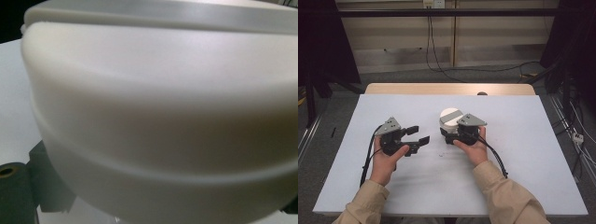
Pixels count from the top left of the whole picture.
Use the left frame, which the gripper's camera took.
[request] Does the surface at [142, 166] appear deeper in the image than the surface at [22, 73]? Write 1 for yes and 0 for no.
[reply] 0
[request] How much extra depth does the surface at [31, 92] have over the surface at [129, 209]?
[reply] 175 mm
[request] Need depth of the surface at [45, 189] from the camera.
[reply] 69 mm
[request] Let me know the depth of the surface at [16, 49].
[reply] 334 mm
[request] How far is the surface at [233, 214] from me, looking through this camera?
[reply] 61 mm
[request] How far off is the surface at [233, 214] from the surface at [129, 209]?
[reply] 31 mm
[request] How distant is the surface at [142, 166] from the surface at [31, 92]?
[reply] 228 mm
